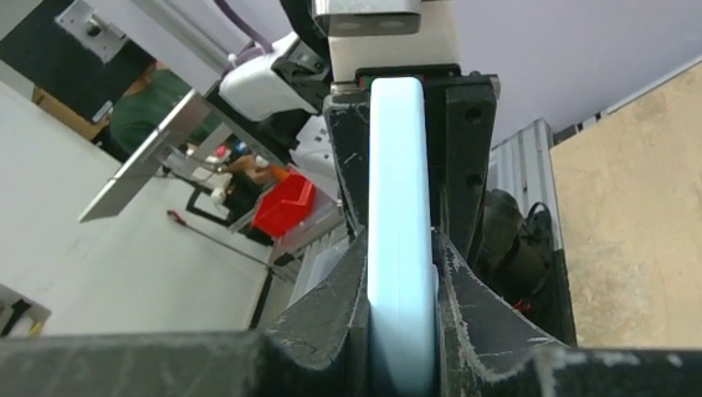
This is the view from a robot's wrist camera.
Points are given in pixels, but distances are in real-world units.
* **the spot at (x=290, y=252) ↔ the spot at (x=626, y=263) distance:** 91.4 centimeters
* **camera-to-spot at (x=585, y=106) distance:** 77.6 centimeters
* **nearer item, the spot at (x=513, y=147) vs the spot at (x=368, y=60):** The spot at (x=368, y=60)
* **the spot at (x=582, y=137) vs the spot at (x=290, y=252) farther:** The spot at (x=290, y=252)
